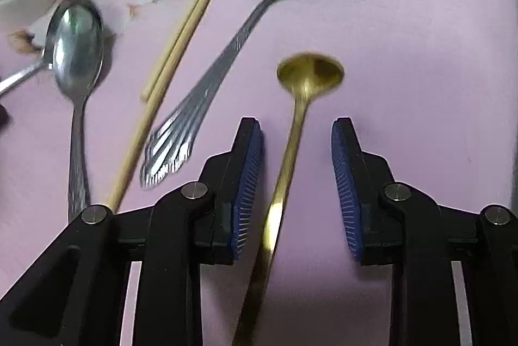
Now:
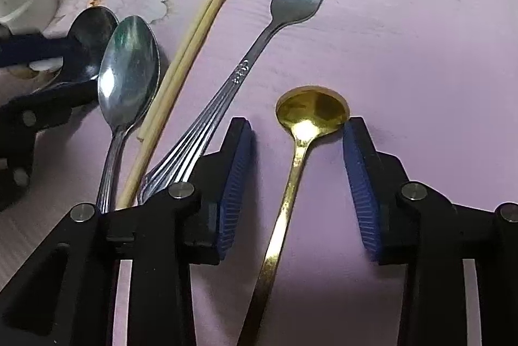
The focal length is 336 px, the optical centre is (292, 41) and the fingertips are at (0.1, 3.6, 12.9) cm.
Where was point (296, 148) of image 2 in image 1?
[296, 106]
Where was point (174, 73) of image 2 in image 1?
[176, 42]
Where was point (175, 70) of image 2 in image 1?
[177, 40]
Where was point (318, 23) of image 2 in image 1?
out of view
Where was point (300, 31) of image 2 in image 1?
[291, 5]
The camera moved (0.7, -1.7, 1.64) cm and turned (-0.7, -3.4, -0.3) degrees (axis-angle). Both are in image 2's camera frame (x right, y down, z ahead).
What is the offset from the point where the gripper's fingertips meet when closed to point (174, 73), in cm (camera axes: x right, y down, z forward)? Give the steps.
Same point in image 1: (176, 42)
Lens distortion: small
With the camera's turn undone = (176, 42) rotated by (0.7, 3.4, 0.3) degrees = (198, 37)
Disparity in y = 37 - 73 = -36 px
Pixels from centre = 37 - 41 = -4 px
Depth = (focal length · move down - pixels from centre · move ahead) / disparity = (336 · (-1.7) - (-4) · 1.64) / (-36) = (-571.2 - (-6.56)) / (-36) = -564.64 / (-36) = 15.7 cm
Right of the camera ≈ -5.8 cm
Down from the camera ≈ 1.6 cm
Offset = (right, down, depth) - fingertips = (-5.8, 1.6, 15.7) - (0.1, 3.6, 12.9) = (-5.9, -2.0, 2.8) cm
Is that point where the fingertips would close? no
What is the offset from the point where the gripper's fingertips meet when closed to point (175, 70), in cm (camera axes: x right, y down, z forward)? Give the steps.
Same point in image 1: (177, 40)
Lens distortion: small
With the camera's turn undone = (177, 40) rotated by (0.7, 3.4, 0.3) degrees = (199, 35)
Disparity in y = 35 - 70 = -35 px
Pixels from centre = 35 - 41 = -6 px
Depth = (focal length · move down - pixels from centre · move ahead) / disparity = (336 · (-1.7) - (-6) · 1.64) / (-35) = (-571.2 - (-9.84)) / (-35) = -561.36 / (-35) = 16.0 cm
Right of the camera ≈ -5.9 cm
Down from the camera ≈ 1.5 cm
Offset = (right, down, depth) - fingertips = (-5.9, 1.5, 16.0) - (0.1, 3.6, 12.9) = (-6.0, -2.1, 3.1) cm
Is that point where the fingertips would close? no
